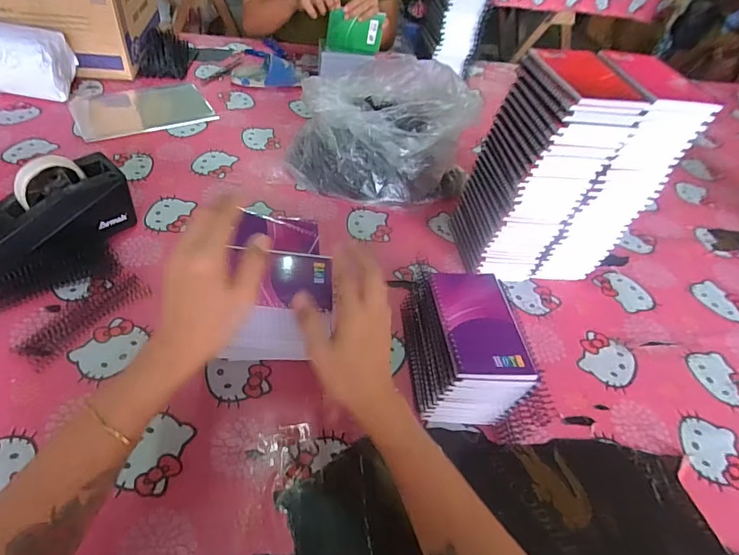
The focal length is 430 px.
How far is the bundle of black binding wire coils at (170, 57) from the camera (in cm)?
100.9
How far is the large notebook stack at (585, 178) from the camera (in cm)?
59.1
